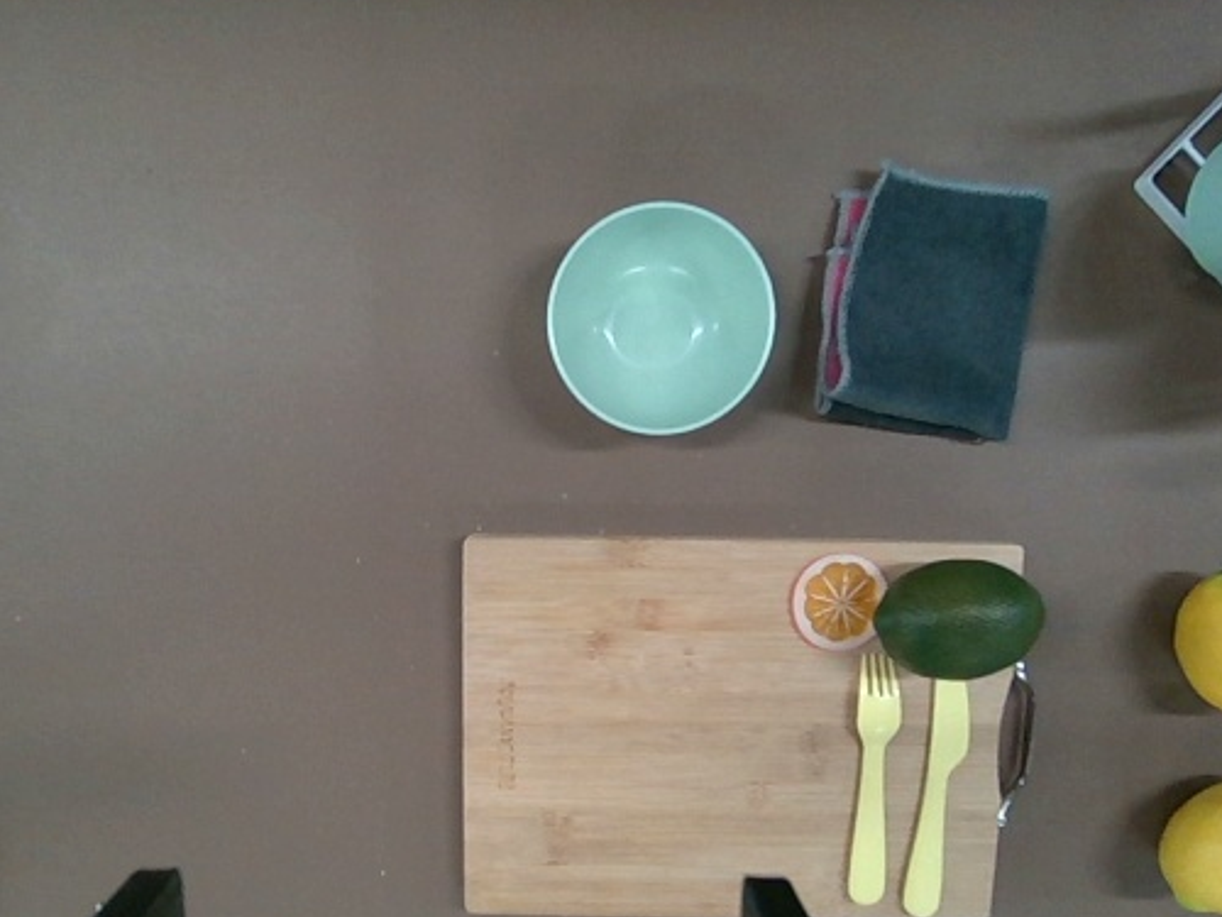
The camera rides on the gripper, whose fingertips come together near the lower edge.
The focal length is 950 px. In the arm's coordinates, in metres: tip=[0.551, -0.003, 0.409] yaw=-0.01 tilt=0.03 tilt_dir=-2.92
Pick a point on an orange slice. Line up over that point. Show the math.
Orange slice: pixel (834, 597)
Going straight down, the gripper lands at: (531, 571)
Offset right in the image ~ 0.177 m
Offset up in the image ~ -0.016 m
Image right, in the arm's axes = (cos(yaw), sin(yaw)) = (cos(-0.01), sin(-0.01)) = (1.000, -0.010)
Image up, in the arm's axes = (-sin(yaw), cos(yaw)) = (0.010, 1.000)
Move = offset right * image right + offset up * image up = 0.177 * (1.000, -0.010) + (-0.016) * (0.010, 1.000) = (0.177, -0.018) m
Target = tip + move = (0.551, -0.003) + (0.177, -0.018) = (0.728, -0.021) m
Distance to move = sqrt(0.177**2 + (-0.018)**2) = 0.178 m
Lined up before the move (within 0.02 m)? 0.178 >= 0.02, so no
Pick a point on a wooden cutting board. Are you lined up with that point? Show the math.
Wooden cutting board: pixel (661, 747)
Going straight down, the gripper lands at: (531, 571)
Offset right in the image ~ 0.077 m
Offset up in the image ~ -0.108 m
Image right, in the arm's axes = (cos(yaw), sin(yaw)) = (cos(-0.01), sin(-0.01)) = (1.000, -0.010)
Image up, in the arm's axes = (-sin(yaw), cos(yaw)) = (0.010, 1.000)
Move = offset right * image right + offset up * image up = 0.077 * (1.000, -0.010) + (-0.108) * (0.010, 1.000) = (0.076, -0.109) m
Target = tip + move = (0.551, -0.003) + (0.076, -0.109) = (0.627, -0.112) m
Distance to move = sqrt(0.076**2 + (-0.109)**2) = 0.133 m
Lined up (within 0.02 m)? 0.133 >= 0.02, so no
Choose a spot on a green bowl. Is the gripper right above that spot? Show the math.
Green bowl: pixel (661, 294)
Going straight down, the gripper lands at: (531, 571)
Offset right in the image ~ 0.075 m
Offset up in the image ~ 0.158 m
Image right, in the arm's axes = (cos(yaw), sin(yaw)) = (cos(-0.01), sin(-0.01)) = (1.000, -0.010)
Image up, in the arm's axes = (-sin(yaw), cos(yaw)) = (0.010, 1.000)
Move = offset right * image right + offset up * image up = 0.075 * (1.000, -0.010) + 0.158 * (0.010, 1.000) = (0.077, 0.157) m
Target = tip + move = (0.551, -0.003) + (0.077, 0.157) = (0.628, 0.154) m
Distance to move = sqrt(0.077**2 + 0.157**2) = 0.175 m
Lined up (within 0.02 m)? 0.175 >= 0.02, so no
